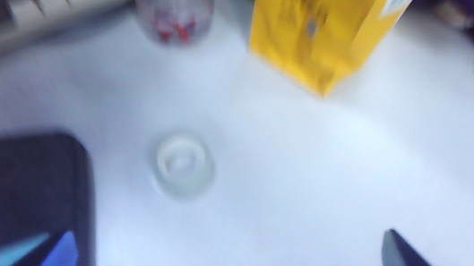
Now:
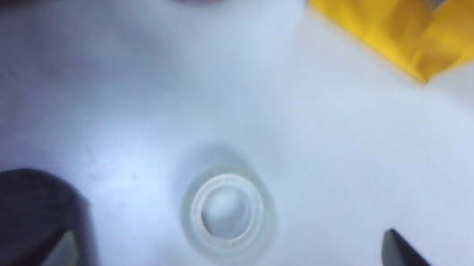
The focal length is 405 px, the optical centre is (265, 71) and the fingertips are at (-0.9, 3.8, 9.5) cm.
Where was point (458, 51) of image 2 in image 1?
[332, 67]
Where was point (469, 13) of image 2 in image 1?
[327, 37]
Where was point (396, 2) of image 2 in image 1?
[296, 38]
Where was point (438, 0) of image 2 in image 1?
[312, 32]
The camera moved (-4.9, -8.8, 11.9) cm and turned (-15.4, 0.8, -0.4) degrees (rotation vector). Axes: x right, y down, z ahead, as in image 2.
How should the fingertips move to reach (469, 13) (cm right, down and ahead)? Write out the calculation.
In image 1: (327, 37)
Lens distortion: small
With the camera's turn undone = (327, 37) rotated by (15.4, -0.8, 0.4) degrees = (325, -77)
Shift in x = 325 - 469 = -144 px
Pixels from centre = 325 - 265 = 60 px
Depth = (focal length * move right - pixels from centre * move ahead) / shift = (405 * (-4.9) - 60 * 11.9) / (-144) = (-1984.5 - 714) / (-144) = -2698.5 / (-144) = 18.7 cm
Right of the camera = (x - centre x) * depth / focal length = (469 - 265) * 18.7 / 405 = 9.4 cm
Down from the camera = (y - centre y) * depth / focal length = (13 - 71) * 18.7 / 405 = -2.7 cm
Offset = (right, down, depth) - fingertips = (9.4, -2.7, 18.7) - (-0.9, 3.8, 9.5) = (10.3, -6.5, 9.2) cm
Between the fingers? no
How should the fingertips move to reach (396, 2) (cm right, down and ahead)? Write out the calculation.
In image 1: (296, 38)
Lens distortion: small
With the camera's turn undone = (296, 38) rotated by (15.4, -0.8, 0.4) degrees = (293, -77)
Shift in x = 293 - 396 = -103 px
Pixels from centre = 293 - 265 = 28 px
Depth = (focal length * move right - pixels from centre * move ahead) / shift = (405 * (-4.9) - 28 * 11.9) / (-103) = (-1984.5 - 333.2) / (-103) = -2317.7 / (-103) = 22.5 cm
Right of the camera = (x - centre x) * depth / focal length = (396 - 265) * 22.5 / 405 = 7.3 cm
Down from the camera = (y - centre y) * depth / focal length = (2 - 71) * 22.5 / 405 = -3.8 cm
Offset = (right, down, depth) - fingertips = (7.3, -3.8, 22.5) - (-0.9, 3.8, 9.5) = (8.2, -7.6, 13.0) cm
Between the fingers? no
